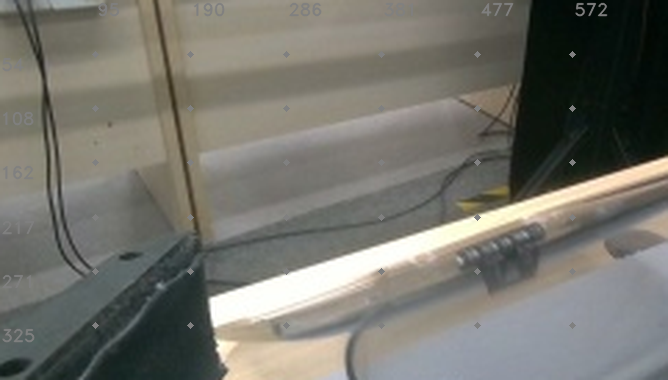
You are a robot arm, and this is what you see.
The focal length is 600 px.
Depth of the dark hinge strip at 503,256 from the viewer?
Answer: 0.2 m
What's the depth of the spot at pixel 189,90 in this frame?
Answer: 1.3 m
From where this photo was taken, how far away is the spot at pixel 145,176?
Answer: 1.6 m
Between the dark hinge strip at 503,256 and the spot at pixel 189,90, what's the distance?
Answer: 1.2 m
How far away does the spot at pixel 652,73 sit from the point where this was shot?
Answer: 1.3 m
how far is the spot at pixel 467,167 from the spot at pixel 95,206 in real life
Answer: 1.0 m
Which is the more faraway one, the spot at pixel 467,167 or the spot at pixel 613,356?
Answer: the spot at pixel 467,167
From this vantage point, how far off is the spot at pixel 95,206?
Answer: 1.7 m
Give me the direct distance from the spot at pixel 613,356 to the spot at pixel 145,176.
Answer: 1.5 m
